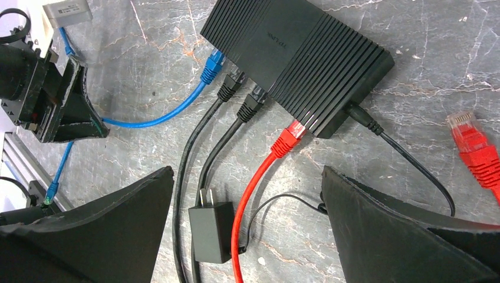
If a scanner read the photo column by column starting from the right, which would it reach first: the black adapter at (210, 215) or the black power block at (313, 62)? the black power block
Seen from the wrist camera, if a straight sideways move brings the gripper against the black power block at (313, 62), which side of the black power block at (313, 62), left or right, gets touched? left
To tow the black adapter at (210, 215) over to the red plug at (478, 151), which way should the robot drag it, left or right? right
